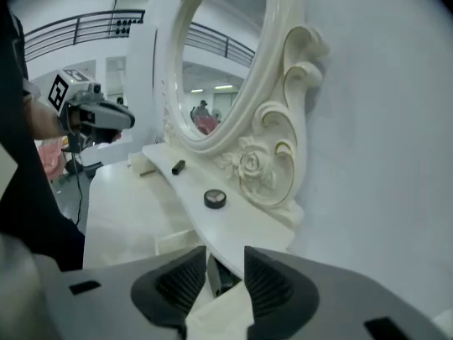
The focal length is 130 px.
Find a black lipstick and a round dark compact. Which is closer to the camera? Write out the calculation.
Black lipstick: at (176, 166), depth ≈ 36.8 cm
Round dark compact: at (215, 197), depth ≈ 26.7 cm
Compare the depths: 26.7 < 36.8
Answer: round dark compact
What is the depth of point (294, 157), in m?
0.179
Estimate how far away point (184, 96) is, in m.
0.458
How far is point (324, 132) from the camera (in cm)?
16.0
